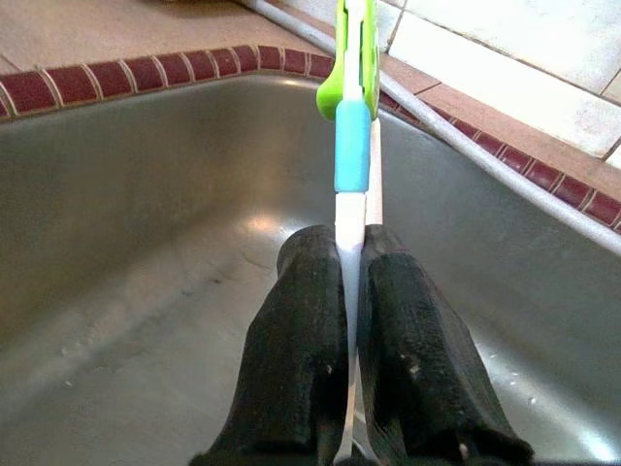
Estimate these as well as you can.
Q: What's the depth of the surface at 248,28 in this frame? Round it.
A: 11 in
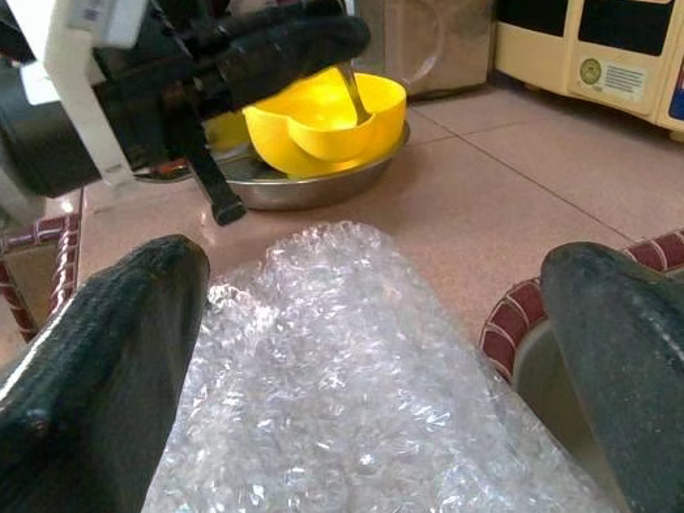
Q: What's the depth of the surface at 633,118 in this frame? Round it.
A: 16 in
